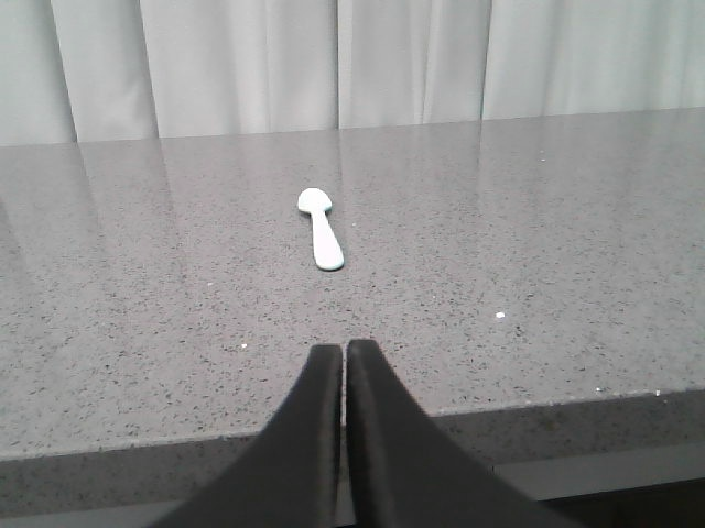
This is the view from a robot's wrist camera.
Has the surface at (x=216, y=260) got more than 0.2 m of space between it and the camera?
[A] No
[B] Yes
B
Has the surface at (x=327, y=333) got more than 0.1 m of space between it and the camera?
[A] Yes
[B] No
A
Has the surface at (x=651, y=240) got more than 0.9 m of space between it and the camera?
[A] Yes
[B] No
B
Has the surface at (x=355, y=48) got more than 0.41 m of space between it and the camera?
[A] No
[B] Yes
B
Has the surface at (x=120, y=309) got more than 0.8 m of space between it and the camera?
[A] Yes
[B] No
B
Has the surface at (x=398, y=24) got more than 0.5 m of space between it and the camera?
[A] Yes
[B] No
A
